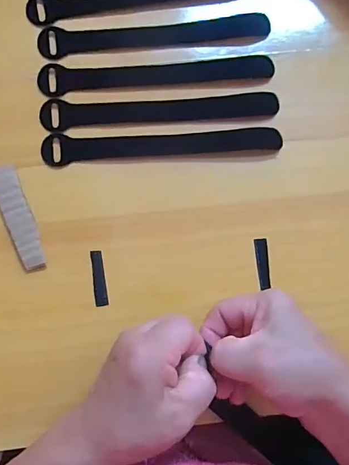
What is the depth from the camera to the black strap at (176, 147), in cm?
36.2
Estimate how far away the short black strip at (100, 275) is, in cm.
34.2
